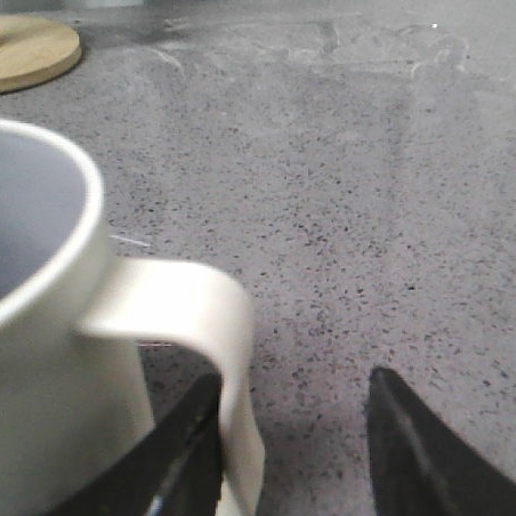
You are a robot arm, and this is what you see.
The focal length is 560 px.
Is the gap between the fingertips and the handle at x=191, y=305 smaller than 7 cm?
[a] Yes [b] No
[a] Yes
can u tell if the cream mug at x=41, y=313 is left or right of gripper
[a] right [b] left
[b] left
